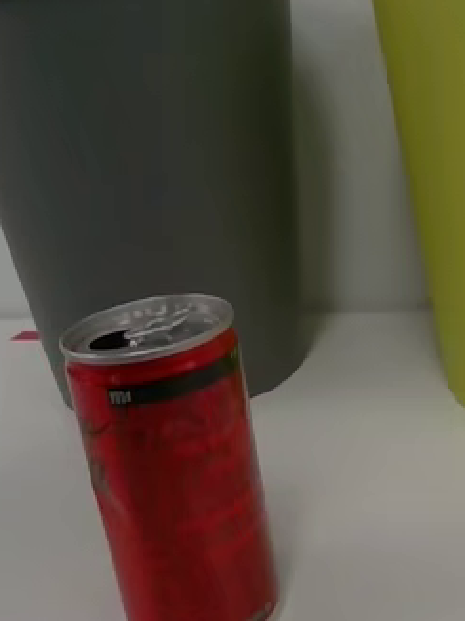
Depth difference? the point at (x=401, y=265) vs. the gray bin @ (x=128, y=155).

The point at (x=401, y=265) is farther by 15.5 cm.

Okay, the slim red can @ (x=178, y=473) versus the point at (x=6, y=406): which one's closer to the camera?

The slim red can @ (x=178, y=473).

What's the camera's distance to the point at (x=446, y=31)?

Looks like 28.1 cm.

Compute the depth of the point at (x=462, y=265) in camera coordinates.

The depth is 32.8 cm.

